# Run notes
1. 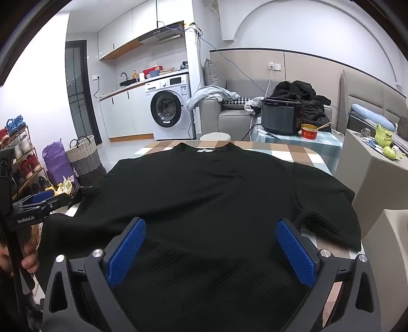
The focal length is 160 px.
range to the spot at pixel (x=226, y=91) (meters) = 1.49
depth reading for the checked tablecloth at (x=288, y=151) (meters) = 0.47
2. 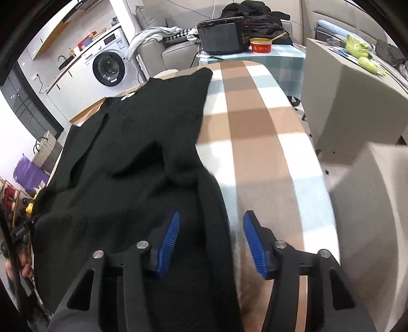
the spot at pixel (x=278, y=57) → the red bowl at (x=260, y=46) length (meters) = 0.11
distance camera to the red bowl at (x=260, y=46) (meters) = 0.55
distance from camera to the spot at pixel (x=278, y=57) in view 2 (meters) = 0.54
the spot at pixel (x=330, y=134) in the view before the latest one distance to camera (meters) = 0.89
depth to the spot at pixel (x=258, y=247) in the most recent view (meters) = 0.08
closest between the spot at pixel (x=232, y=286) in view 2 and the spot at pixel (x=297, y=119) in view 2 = spot at pixel (x=232, y=286) in view 2
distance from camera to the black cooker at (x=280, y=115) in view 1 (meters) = 0.81
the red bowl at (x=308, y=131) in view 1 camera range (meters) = 0.77
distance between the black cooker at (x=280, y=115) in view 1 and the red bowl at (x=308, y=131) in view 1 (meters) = 0.20
